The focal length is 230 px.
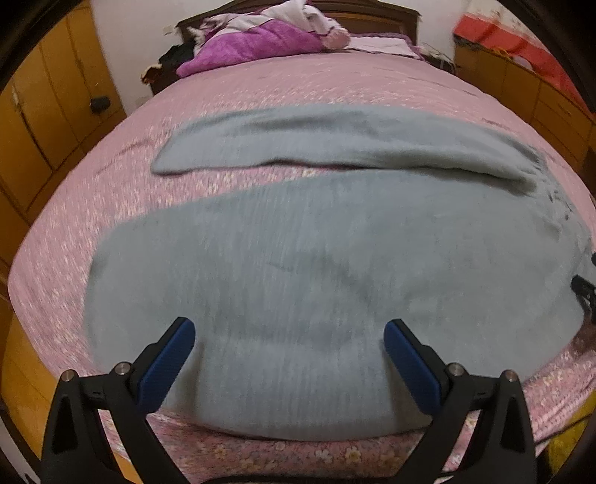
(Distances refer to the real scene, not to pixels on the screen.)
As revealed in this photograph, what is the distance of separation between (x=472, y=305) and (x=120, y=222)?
30.0cm

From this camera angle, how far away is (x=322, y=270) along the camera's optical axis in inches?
5.13

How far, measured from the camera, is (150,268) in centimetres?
14.3

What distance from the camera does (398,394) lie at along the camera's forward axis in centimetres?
8.8

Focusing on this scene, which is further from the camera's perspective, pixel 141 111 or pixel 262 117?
pixel 141 111

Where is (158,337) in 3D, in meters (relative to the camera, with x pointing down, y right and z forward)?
(0.051, -0.081, 0.119)

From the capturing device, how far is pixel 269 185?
0.171 m

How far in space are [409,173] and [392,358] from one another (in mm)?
151

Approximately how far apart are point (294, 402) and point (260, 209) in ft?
0.407

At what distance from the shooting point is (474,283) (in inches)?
4.40

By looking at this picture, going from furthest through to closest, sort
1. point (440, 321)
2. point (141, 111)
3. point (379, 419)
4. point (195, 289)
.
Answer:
point (141, 111), point (195, 289), point (440, 321), point (379, 419)

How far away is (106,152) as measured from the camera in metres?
0.346

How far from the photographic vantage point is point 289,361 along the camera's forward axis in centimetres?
10.7

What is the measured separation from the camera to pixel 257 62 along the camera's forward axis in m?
0.786

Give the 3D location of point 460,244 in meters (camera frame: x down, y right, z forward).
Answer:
(-0.007, 0.120, 0.128)

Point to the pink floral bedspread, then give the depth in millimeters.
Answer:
[335, 82], 377 millimeters

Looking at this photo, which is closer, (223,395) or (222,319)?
(223,395)

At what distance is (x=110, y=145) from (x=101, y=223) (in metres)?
0.366
